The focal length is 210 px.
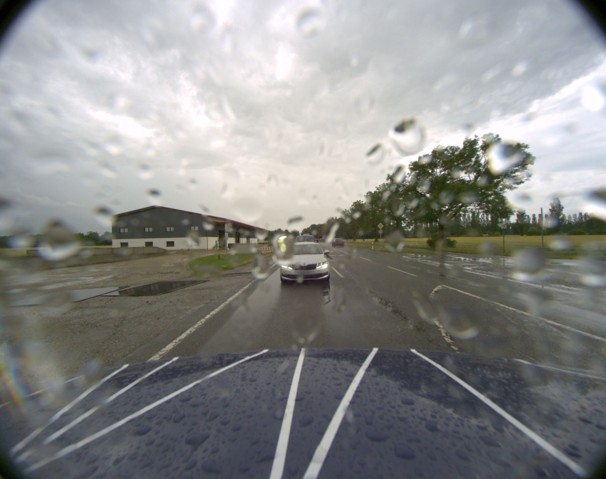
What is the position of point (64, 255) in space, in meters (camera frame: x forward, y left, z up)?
(35.37, 39.90, -2.26)

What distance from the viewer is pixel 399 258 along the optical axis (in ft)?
55.3

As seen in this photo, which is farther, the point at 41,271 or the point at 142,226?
the point at 142,226

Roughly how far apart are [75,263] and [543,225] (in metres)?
45.2

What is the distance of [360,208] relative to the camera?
5529cm

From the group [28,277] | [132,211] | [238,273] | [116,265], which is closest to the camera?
[238,273]

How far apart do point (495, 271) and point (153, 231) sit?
195 feet

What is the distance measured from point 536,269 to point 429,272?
5.96 metres

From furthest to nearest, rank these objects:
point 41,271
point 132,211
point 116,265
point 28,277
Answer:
point 132,211 → point 116,265 → point 41,271 → point 28,277

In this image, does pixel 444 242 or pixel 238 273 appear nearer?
pixel 238 273

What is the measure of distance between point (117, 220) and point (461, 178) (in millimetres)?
66209

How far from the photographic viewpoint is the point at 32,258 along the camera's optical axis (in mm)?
33509

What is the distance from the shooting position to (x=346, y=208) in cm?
5456

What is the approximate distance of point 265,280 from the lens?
891 centimetres

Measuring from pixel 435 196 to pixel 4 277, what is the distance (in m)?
37.3

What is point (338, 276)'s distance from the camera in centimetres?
912

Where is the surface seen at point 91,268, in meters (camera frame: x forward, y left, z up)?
(19.83, 19.83, -2.45)

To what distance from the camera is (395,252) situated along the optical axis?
22735 millimetres

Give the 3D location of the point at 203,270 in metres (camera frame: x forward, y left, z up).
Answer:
(15.51, 7.31, -2.06)

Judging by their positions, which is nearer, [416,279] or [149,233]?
[416,279]

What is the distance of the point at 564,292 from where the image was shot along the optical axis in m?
6.22

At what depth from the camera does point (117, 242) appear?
164ft

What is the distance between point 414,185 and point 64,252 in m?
55.2
